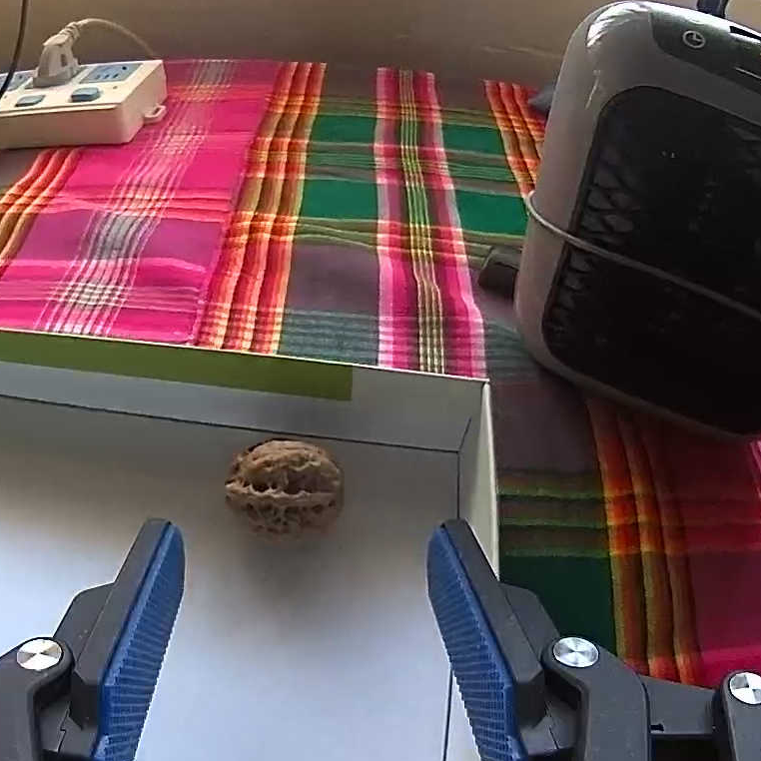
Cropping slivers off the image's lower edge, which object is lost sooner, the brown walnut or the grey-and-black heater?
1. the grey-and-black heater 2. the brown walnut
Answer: 2.
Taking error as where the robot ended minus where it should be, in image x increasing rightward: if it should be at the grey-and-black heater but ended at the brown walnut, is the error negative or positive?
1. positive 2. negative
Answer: 2.
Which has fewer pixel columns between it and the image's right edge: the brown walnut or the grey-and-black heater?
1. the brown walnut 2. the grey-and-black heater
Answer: 2.
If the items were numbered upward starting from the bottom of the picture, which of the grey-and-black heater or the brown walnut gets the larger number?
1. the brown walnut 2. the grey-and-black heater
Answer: 2.
